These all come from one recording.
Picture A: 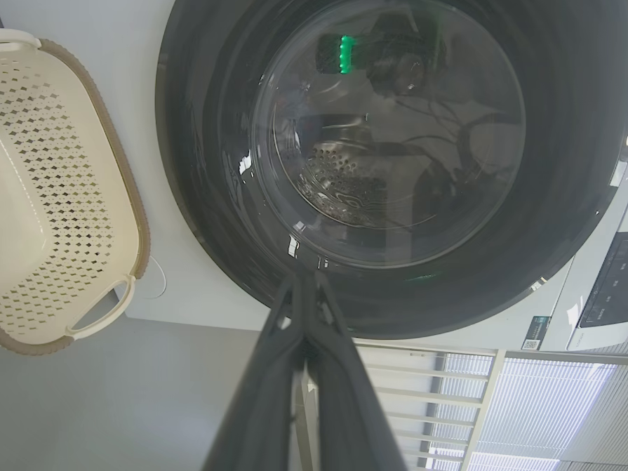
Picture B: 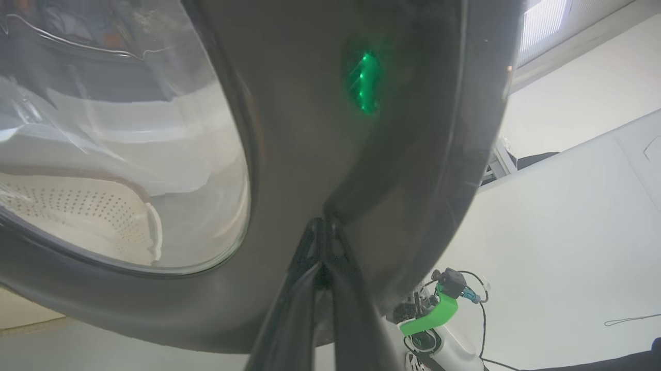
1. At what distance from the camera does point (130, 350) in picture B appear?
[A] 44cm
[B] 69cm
[A]
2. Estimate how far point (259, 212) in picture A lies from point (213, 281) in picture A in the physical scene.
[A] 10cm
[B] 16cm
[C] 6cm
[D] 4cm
[B]
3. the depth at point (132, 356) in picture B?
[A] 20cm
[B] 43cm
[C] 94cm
[B]
